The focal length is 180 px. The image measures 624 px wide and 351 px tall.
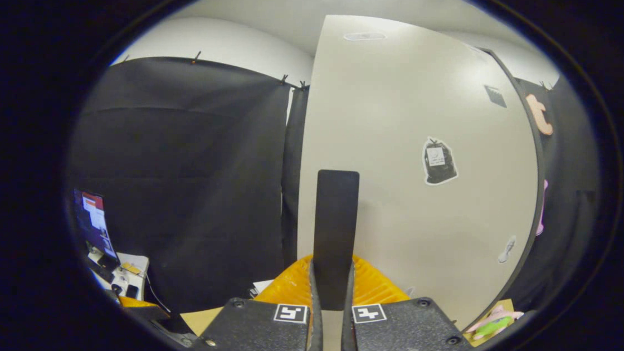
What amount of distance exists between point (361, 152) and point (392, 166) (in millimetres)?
34

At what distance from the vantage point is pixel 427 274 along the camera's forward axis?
0.130 metres

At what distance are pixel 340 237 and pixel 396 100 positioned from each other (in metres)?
0.168

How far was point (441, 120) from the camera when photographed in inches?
5.68

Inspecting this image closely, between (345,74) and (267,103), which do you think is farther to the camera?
(267,103)

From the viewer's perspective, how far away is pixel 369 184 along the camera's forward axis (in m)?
0.162

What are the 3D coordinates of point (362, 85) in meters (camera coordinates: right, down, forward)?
(0.056, -0.121, 0.179)

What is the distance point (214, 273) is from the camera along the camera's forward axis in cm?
36.6

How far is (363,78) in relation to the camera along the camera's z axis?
7.07 inches

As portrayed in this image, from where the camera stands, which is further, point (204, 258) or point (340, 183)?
point (204, 258)

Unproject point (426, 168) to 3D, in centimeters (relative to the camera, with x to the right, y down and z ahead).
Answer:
(10.9, -0.9, 14.5)

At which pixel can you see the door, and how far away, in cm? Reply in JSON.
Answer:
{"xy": [418, 122], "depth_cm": 15.3}

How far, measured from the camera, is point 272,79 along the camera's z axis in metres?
0.451

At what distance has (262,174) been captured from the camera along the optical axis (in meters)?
0.476

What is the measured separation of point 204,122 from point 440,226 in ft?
1.659

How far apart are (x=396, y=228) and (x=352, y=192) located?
0.217ft

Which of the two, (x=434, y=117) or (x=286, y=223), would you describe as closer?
(x=434, y=117)

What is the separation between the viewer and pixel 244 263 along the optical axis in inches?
16.55
